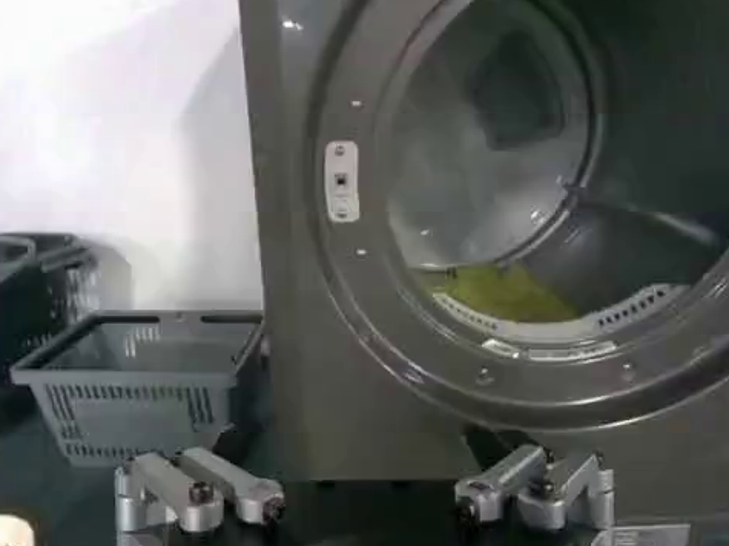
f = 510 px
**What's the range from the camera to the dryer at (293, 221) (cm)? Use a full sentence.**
Measured from the camera, the dryer at (293, 221) is 2.3 centimetres away.

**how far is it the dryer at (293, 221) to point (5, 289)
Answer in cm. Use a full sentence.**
The distance of the dryer at (293, 221) from point (5, 289) is about 3.2 centimetres.

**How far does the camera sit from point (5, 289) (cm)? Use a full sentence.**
The camera is separated from point (5, 289) by 4.0 centimetres.

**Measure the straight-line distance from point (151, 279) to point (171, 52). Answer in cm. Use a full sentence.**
The vector from point (151, 279) to point (171, 52) has a length of 2.4 centimetres.

